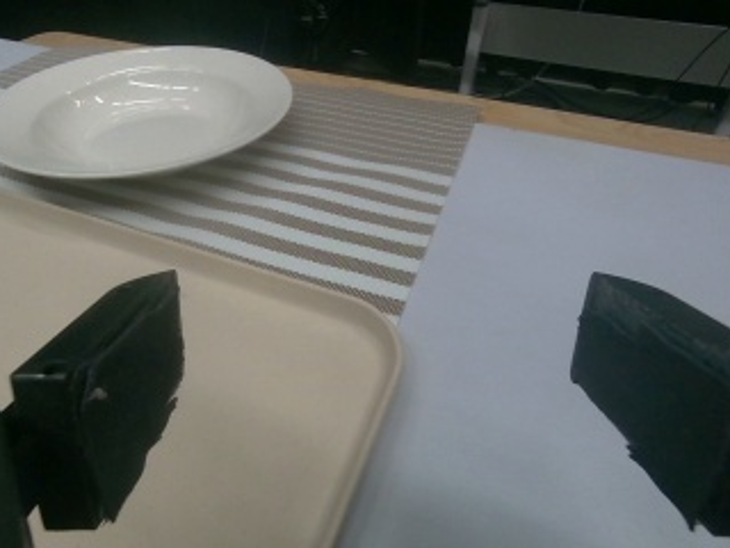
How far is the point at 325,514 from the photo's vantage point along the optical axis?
0.565ft

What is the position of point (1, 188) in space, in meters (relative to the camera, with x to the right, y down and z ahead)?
(-0.244, -0.057, 0.313)

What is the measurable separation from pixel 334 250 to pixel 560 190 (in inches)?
6.34

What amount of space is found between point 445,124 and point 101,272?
0.922ft

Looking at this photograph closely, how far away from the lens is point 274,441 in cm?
19.2

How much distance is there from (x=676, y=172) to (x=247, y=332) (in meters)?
0.32

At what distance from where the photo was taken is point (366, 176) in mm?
338

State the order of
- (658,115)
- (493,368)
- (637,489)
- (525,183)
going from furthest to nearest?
1. (658,115)
2. (525,183)
3. (493,368)
4. (637,489)

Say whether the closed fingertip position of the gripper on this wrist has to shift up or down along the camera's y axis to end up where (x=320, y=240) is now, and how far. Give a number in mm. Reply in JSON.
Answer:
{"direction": "up", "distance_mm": 26}

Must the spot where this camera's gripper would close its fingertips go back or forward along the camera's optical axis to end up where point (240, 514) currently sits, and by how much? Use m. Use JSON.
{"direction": "forward", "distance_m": 0.058}

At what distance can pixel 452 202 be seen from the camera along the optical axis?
32.2cm

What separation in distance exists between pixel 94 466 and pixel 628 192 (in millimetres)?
354

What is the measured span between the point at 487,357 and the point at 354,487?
0.300 feet

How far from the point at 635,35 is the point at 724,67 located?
0.24m

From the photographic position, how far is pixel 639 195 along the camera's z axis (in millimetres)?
337

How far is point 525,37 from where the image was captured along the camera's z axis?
155.8 centimetres

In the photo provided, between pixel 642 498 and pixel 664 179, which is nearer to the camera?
pixel 642 498

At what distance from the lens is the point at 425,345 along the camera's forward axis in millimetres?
235

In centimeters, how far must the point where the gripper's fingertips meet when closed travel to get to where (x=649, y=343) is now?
5.6

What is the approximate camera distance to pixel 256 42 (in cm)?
150.1

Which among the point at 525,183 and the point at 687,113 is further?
the point at 687,113

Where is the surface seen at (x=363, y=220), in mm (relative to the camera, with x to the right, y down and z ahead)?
(-1, -33, 303)

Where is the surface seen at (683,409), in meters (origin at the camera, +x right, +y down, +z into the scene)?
(0.043, 0.018, 0.070)

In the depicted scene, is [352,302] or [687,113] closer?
[352,302]

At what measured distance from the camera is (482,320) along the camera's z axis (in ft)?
0.81

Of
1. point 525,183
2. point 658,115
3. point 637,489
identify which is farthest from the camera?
point 658,115

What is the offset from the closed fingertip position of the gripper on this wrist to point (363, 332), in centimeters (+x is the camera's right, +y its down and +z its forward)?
(-0.1, 2.1, 12.0)
